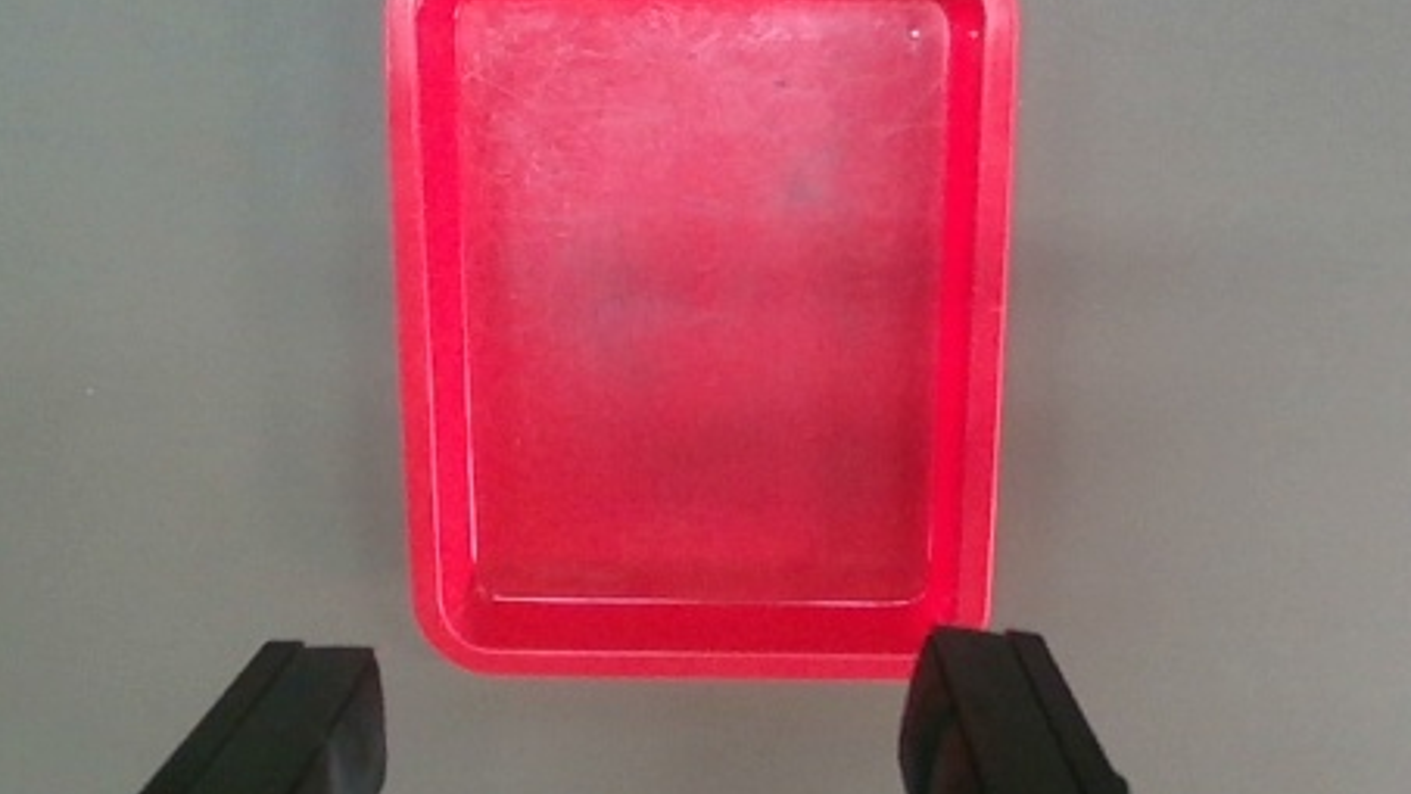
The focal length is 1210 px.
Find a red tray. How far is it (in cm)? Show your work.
Location: (705, 166)
Opposite edges: (400, 306), (1001, 306)
Apparent span = 1001 - 400 = 601 px
True span: about 26.3 cm
Depth = focal length * true span / apparent span = 1210 * 26.3 / 601 = 53.0 cm
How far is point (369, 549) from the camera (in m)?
0.582
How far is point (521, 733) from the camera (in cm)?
59.8
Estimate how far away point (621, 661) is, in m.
0.558
